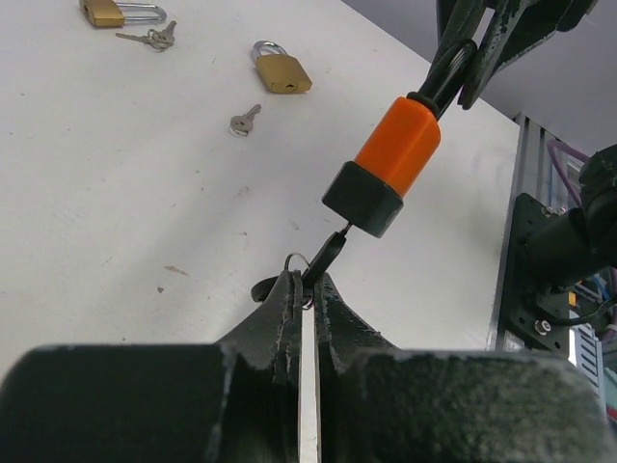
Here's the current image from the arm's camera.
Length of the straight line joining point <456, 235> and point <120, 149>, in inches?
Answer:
12.0
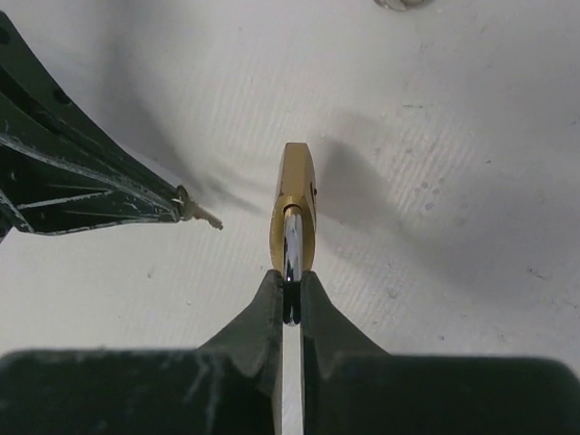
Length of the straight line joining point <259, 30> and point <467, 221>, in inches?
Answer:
5.7
